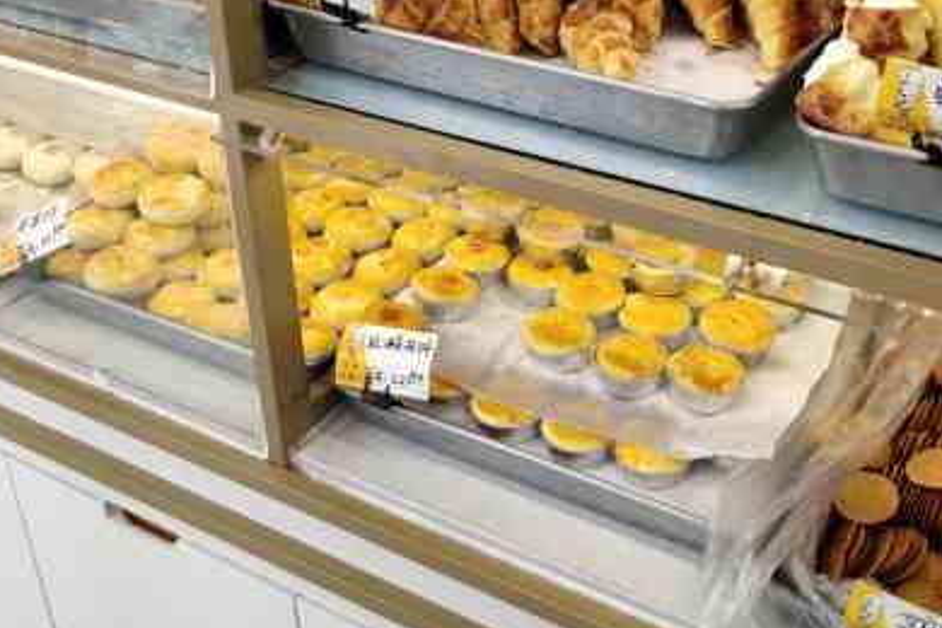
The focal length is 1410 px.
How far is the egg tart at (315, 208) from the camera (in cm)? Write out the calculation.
Edge pixels: (288, 205), (342, 205)
Physical size ≈ 5.9 cm
Size in the image = 342 - 288 = 54 px
Distance from the camera = focal length * physical size / size in the image = 1410 * 5.9 / 54 = 154.1 cm
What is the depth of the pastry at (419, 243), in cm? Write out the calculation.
Edge pixels: (391, 235), (456, 235)
Physical size ≈ 7.0 cm
Size in the image = 456 - 391 = 65 px
Distance from the camera = focal length * physical size / size in the image = 1410 * 7.0 / 65 = 151.8 cm
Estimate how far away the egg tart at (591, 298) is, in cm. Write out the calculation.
Edge pixels: (560, 279), (620, 308)
Physical size ≈ 6.6 cm
Size in the image = sqrt((620 - 560)^2 + (308 - 279)^2) = 67 px
Distance from the camera = focal length * physical size / size in the image = 1410 * 6.6 / 67 = 138.9 cm
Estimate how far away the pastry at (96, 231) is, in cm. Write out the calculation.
Edge pixels: (70, 220), (131, 220)
Physical size ≈ 6.7 cm
Size in the image = 131 - 70 = 61 px
Distance from the camera = focal length * physical size / size in the image = 1410 * 6.7 / 61 = 154.9 cm
